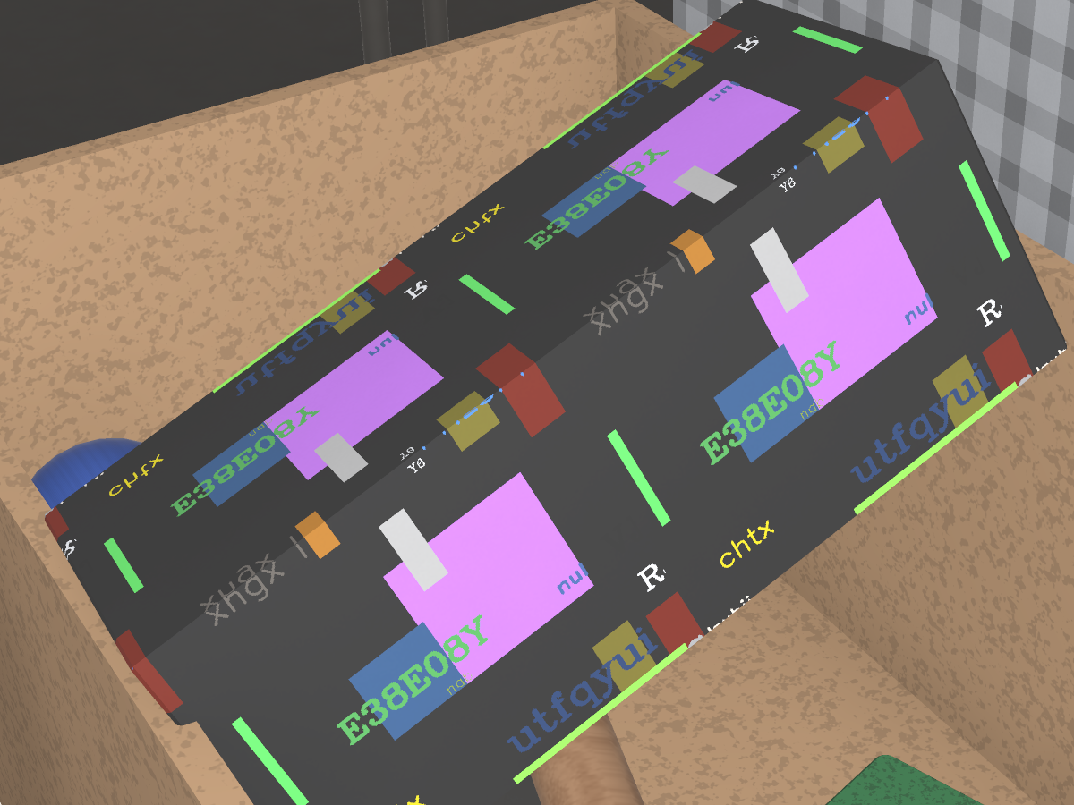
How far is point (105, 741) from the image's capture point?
452mm

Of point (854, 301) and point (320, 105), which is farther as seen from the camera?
point (320, 105)

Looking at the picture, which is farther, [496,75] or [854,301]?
[496,75]

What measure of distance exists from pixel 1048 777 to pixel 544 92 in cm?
26.0

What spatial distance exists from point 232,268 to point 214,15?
2.398 meters

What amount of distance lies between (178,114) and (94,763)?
7.588ft

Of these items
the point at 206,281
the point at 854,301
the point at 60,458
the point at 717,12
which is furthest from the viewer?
the point at 717,12

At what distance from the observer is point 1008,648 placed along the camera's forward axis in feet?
1.963

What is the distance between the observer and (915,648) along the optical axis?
642 mm

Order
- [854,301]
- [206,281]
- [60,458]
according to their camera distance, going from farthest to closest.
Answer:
[206,281], [60,458], [854,301]

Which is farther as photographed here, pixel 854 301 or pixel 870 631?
pixel 870 631

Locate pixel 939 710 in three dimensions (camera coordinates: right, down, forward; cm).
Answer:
(12.1, 9.2, 64.1)

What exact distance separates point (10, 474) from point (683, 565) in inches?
6.01

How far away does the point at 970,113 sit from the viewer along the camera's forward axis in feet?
2.966

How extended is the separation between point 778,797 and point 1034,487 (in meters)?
0.123

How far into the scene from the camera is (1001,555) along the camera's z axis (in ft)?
1.925

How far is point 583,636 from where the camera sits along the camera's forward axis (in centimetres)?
43.7

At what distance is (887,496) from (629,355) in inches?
9.00

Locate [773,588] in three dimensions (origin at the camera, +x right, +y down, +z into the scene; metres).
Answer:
(0.077, 0.060, 0.697)

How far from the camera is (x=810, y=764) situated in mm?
628

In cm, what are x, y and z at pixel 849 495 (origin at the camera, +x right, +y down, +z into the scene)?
(6.6, 2.0, 45.3)

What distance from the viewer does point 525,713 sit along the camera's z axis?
0.437 meters

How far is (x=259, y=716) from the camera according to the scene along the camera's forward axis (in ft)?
1.350
